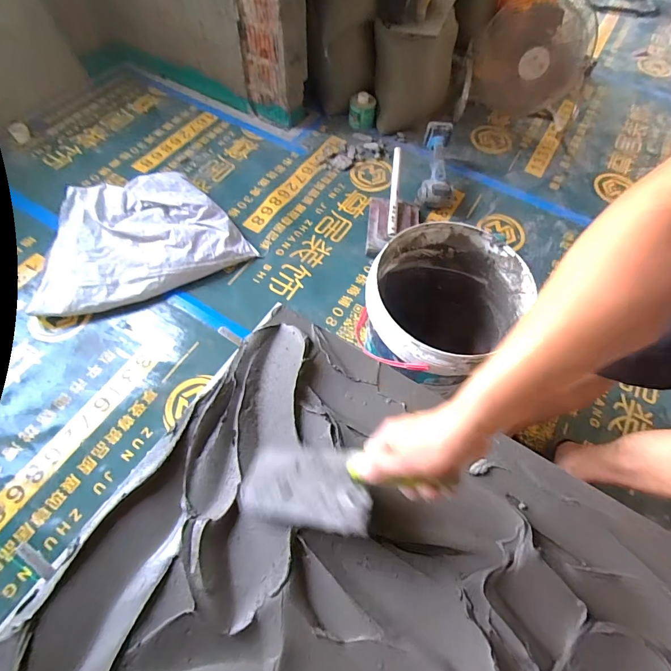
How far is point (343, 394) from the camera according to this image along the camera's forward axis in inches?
23.16

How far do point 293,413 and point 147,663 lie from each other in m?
0.32

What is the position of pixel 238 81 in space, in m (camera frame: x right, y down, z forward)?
(-0.352, -0.929, 1.359)

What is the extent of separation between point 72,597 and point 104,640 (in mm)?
63

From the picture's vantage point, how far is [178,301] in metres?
1.06

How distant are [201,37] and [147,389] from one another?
131.0cm

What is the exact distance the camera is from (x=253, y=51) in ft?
4.02

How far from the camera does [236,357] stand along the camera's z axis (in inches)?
23.92

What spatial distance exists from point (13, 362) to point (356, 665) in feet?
3.39

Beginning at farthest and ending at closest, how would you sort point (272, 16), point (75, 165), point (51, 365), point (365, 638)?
point (75, 165) > point (272, 16) > point (51, 365) > point (365, 638)

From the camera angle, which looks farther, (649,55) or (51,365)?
(649,55)

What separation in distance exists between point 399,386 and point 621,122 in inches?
67.24

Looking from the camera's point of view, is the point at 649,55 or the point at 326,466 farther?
the point at 649,55

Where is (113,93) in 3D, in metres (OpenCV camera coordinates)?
(-0.834, -0.912, 1.405)

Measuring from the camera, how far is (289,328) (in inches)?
25.01

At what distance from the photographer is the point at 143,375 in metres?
0.97

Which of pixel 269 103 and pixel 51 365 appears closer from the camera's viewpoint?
pixel 51 365

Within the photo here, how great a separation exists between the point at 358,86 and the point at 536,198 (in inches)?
30.43

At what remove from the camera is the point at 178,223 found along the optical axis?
110.3 centimetres

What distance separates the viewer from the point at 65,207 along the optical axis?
1104 millimetres

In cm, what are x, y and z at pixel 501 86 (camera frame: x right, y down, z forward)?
(61.9, -92.9, 137.8)

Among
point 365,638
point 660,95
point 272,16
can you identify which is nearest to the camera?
point 365,638

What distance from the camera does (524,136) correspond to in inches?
57.87
